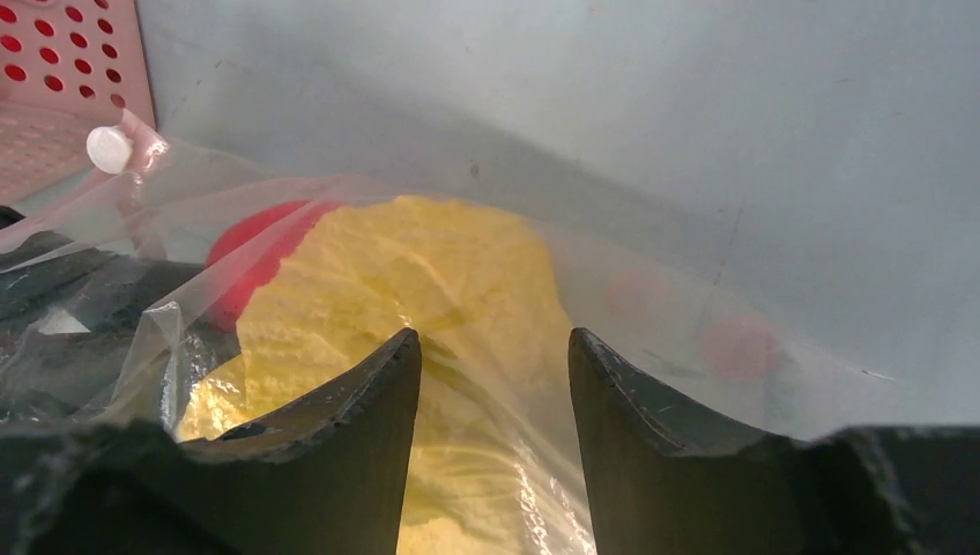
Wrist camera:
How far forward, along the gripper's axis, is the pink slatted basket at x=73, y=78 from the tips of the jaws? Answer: 7in
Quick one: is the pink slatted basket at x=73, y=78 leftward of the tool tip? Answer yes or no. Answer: Yes
